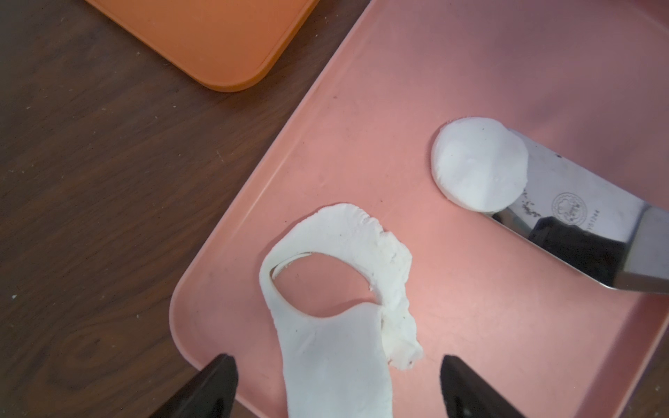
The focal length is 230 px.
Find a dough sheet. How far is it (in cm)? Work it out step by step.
Location: (325, 231)
Opposite edges: (273, 321), (408, 305)
Size in the image = √((408 - 273)² + (321 - 305)²) = 136 px
Real size ≈ 9.0 cm
Depth = focal length · real size / size in the image = 230 · 9.0 / 136 = 15.2 cm
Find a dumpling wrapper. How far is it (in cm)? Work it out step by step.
Location: (478, 164)
Opposite edges: (475, 211), (483, 117)
Size in the image = √((483 - 475)² + (211 - 117)²) = 94 px
Real size ≈ 6.5 cm
Depth = focal length · real size / size in the image = 230 · 6.5 / 94 = 15.9 cm
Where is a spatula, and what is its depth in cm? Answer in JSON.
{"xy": [579, 224], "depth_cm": 15.8}
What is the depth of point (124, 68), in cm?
17.2
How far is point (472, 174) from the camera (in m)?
0.162
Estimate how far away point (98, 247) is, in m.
0.160
